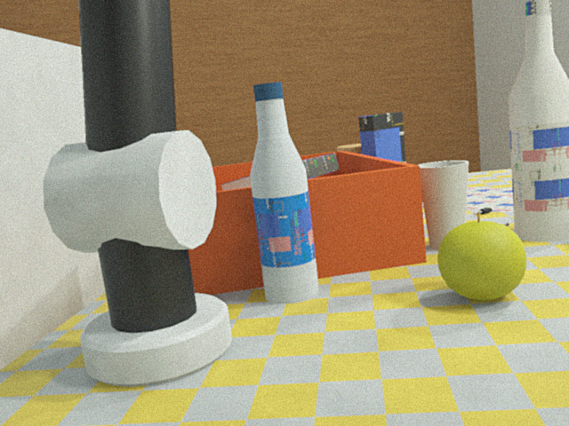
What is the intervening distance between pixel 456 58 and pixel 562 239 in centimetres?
360.0

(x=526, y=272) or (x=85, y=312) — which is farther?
(x=85, y=312)

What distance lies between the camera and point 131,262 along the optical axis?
0.43 meters

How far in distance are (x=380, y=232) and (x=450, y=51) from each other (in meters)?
3.67

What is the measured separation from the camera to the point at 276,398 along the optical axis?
378 mm

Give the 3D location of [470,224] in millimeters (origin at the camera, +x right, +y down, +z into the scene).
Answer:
(177, 11, 507)

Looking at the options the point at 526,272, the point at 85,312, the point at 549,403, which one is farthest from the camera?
the point at 85,312

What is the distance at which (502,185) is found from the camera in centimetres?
114.2

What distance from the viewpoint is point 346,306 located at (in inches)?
21.23

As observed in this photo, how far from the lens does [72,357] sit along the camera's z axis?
0.49 metres

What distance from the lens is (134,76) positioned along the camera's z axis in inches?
16.58

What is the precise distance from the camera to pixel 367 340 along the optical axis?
1.493 feet

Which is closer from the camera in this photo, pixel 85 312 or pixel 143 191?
pixel 143 191

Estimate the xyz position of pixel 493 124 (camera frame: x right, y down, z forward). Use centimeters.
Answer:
(156.2, -66.0, 397.6)

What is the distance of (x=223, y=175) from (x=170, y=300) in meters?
0.57

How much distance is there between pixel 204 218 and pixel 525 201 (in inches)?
17.55

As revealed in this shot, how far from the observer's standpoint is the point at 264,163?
1.801 ft
